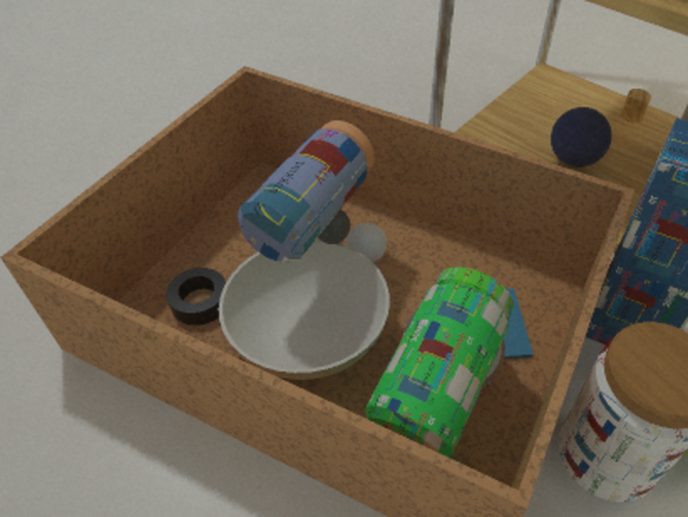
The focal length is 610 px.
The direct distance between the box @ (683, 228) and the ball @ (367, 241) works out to 274 mm.
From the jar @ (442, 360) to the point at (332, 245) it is 189 mm.
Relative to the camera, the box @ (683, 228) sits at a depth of 417 mm.
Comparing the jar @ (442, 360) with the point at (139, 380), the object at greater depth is the point at (139, 380).
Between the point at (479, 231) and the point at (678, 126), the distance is 230 mm.
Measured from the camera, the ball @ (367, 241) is 580 mm away.
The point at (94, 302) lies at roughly 435 mm from the camera.
